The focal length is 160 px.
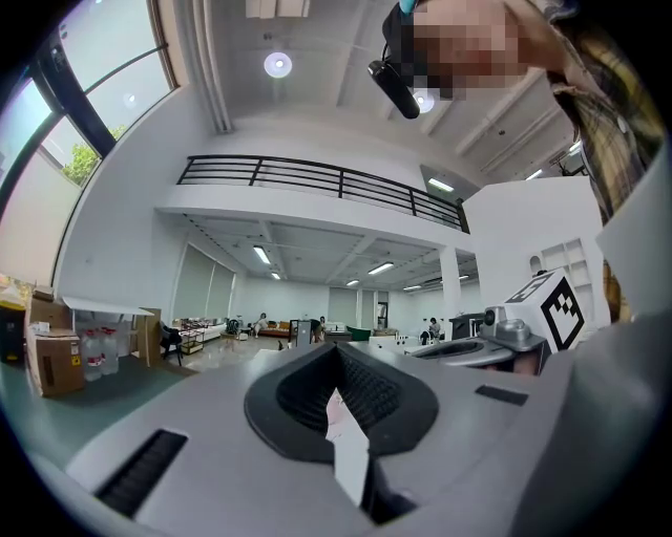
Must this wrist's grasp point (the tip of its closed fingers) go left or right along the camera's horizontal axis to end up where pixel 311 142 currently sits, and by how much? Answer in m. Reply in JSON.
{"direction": "left", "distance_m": 0.506}

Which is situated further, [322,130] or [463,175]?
[463,175]

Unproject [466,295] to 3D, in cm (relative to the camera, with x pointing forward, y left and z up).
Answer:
(458.7, -466.9, -98.6)

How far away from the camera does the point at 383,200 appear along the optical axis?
9.322 feet

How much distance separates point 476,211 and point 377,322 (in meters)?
5.373

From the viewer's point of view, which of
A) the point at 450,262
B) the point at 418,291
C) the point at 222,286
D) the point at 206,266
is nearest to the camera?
the point at 450,262

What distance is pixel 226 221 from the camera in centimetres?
283.6

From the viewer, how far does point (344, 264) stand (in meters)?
4.587

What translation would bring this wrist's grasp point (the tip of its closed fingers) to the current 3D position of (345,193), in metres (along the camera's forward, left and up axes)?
(2.621, -0.213, 1.401)

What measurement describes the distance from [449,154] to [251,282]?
28.881ft

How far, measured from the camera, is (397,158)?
3.393 meters

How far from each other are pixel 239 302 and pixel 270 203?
17.460 ft

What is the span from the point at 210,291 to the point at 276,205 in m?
3.934

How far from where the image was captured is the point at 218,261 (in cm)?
437.7

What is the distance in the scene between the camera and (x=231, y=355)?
3244 mm

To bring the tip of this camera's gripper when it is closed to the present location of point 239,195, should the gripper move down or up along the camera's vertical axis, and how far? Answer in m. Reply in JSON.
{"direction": "up", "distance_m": 1.155}

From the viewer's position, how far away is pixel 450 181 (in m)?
4.520

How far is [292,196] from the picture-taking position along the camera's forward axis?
2269 millimetres

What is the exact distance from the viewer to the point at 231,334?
3.945 meters

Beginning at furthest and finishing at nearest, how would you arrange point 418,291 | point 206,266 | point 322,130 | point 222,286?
point 418,291, point 222,286, point 206,266, point 322,130

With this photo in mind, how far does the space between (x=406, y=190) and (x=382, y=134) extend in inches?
74.97

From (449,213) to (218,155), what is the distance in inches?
213.88

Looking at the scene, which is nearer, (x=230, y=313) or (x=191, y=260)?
(x=191, y=260)

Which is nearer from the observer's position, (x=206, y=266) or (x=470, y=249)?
(x=470, y=249)

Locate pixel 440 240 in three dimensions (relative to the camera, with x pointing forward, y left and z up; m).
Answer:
(2.720, -2.065, 0.517)

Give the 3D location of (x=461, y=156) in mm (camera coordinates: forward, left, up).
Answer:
(4046, -4539, 3944)

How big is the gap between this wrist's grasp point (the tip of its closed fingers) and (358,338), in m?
6.946
